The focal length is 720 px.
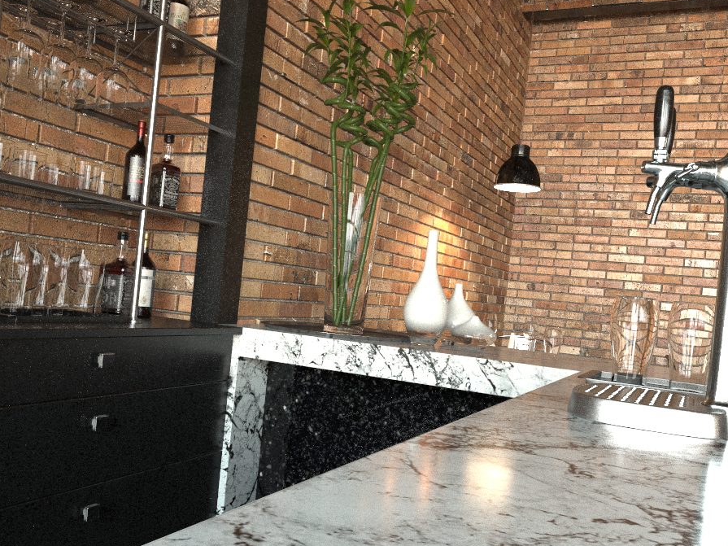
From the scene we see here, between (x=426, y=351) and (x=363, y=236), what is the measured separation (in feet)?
2.03

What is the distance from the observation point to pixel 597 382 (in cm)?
159

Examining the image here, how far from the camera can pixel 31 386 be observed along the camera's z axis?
173cm

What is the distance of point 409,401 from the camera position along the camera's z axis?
2412mm

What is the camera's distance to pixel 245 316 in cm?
269

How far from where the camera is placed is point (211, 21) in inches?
103

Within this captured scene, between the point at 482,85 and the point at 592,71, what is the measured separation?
148 centimetres

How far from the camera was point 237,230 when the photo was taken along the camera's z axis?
259cm

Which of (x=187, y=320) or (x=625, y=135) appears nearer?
(x=187, y=320)

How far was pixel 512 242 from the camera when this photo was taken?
6.32 metres

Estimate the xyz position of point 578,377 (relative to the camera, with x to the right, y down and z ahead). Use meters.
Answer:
(0.48, 0.23, 1.61)

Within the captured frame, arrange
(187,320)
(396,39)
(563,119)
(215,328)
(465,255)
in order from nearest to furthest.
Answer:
(215,328) → (187,320) → (396,39) → (465,255) → (563,119)

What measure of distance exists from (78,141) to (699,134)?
496 centimetres

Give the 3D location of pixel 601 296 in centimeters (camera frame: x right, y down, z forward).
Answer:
(196, 20, 600)

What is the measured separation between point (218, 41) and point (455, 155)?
2.47m

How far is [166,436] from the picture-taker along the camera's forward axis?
2.20m

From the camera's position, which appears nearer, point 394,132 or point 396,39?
point 394,132

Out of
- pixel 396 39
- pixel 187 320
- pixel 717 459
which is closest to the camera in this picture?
pixel 717 459

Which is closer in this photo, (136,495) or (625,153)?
(136,495)

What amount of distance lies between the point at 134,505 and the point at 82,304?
61 cm

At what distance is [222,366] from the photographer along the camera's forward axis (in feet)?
8.00

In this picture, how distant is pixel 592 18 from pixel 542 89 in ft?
2.26

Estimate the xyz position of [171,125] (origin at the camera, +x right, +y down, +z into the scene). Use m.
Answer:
(-0.71, -0.55, 2.67)
